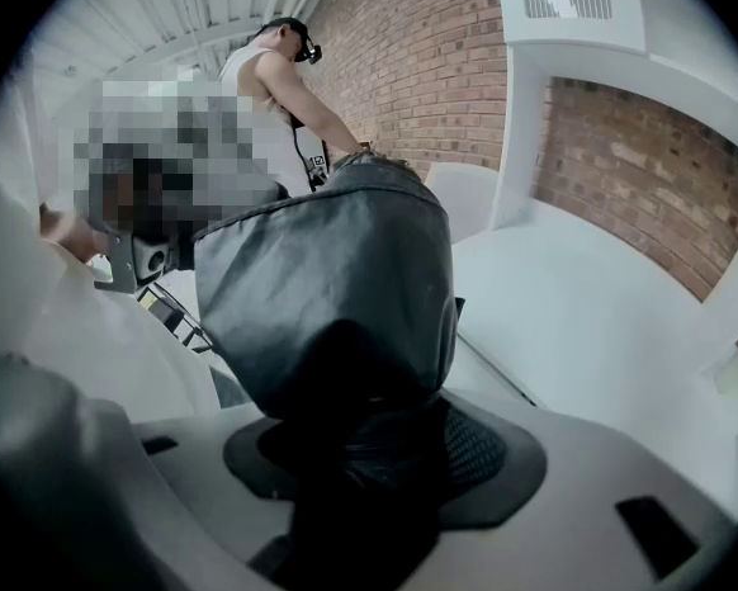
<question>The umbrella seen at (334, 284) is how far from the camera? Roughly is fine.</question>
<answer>0.06 m</answer>
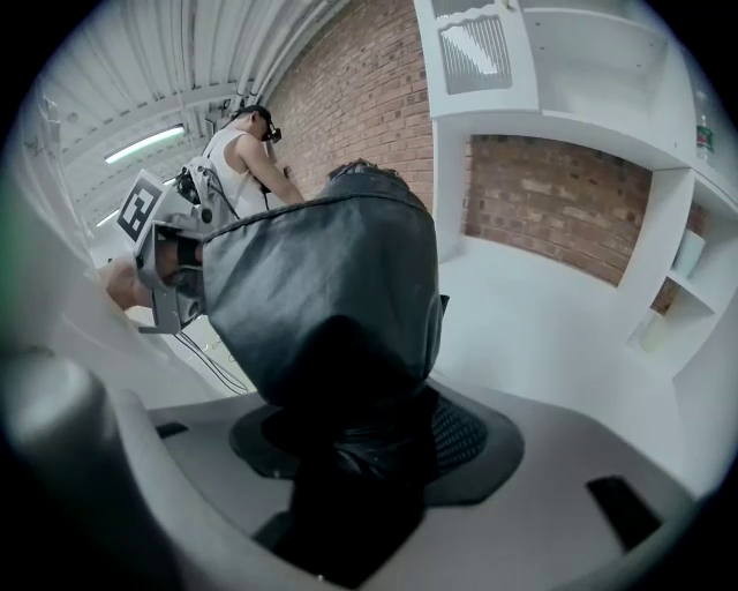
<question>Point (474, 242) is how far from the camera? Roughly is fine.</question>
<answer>0.69 m</answer>
